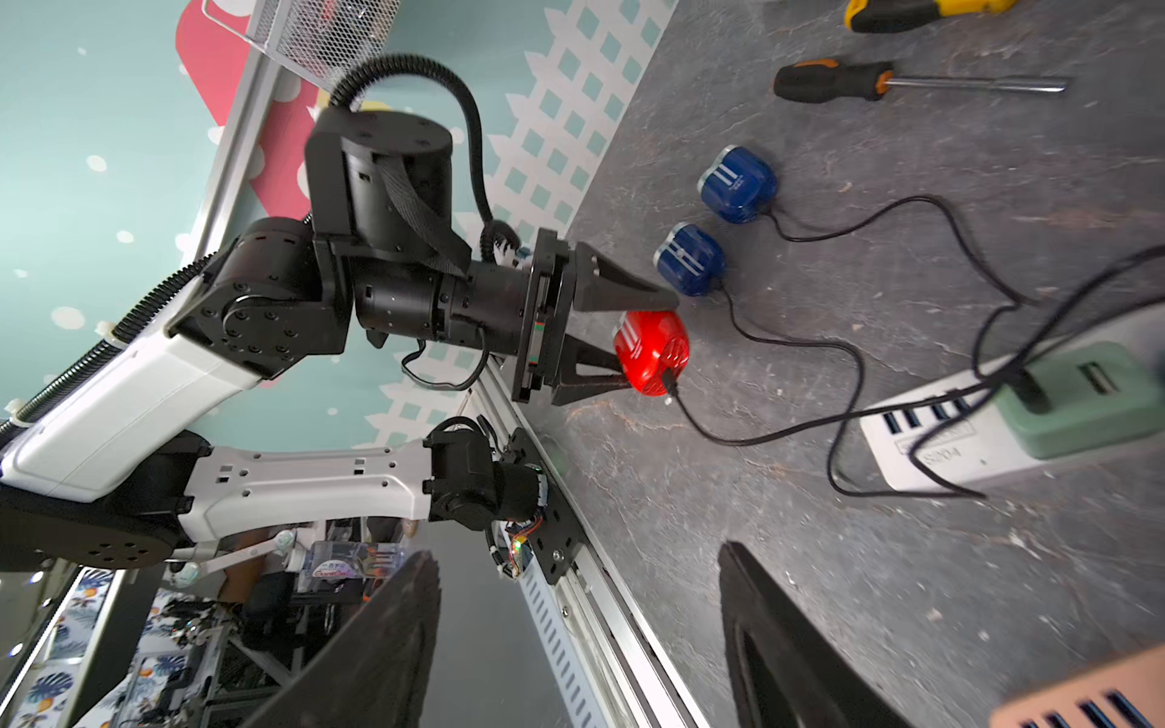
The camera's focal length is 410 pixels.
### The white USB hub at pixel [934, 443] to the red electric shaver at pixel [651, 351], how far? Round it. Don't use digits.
sixteen centimetres

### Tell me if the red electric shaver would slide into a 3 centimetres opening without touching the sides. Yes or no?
no

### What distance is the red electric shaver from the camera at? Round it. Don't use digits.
twenty-seven centimetres

